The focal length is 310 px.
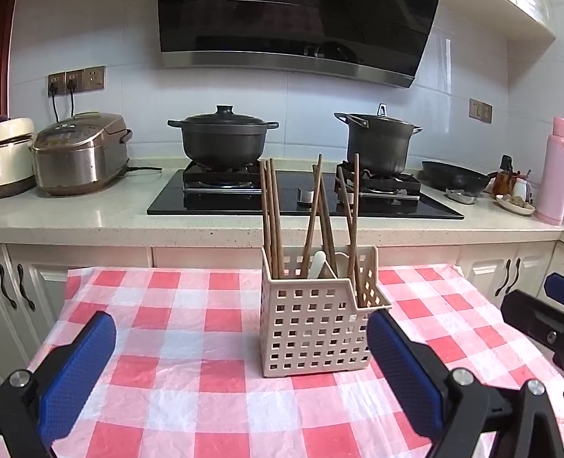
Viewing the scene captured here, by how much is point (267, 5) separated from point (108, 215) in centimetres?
74.6

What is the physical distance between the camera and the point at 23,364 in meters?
0.618

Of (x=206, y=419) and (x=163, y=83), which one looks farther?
(x=163, y=83)

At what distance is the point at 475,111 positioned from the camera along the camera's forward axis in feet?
3.878

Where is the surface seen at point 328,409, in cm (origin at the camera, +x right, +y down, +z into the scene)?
(5.9, 20.7, 30.7)

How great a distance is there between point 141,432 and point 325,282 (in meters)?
0.251

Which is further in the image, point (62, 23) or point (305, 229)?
point (62, 23)

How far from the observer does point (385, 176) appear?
2.748ft

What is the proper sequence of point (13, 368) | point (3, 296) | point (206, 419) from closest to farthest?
point (206, 419), point (3, 296), point (13, 368)

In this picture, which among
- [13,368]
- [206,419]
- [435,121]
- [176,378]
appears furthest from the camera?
[435,121]

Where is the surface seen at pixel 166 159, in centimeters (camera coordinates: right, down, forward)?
(-41.7, -25.7, 103.7)

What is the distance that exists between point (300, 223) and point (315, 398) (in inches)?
13.89

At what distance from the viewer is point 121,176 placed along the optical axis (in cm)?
89.1

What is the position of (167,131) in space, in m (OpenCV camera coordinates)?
(-0.406, -0.354, 1.011)

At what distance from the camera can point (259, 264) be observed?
602 millimetres

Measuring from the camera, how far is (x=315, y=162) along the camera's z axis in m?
1.126

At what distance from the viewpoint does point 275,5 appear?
0.742 m

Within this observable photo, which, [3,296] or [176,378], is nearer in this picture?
[176,378]

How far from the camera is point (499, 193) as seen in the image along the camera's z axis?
1007 millimetres

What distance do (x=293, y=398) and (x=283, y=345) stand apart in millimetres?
68

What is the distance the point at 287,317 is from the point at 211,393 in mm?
131

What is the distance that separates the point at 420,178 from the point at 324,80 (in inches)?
21.79

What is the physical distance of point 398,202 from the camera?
0.811 meters
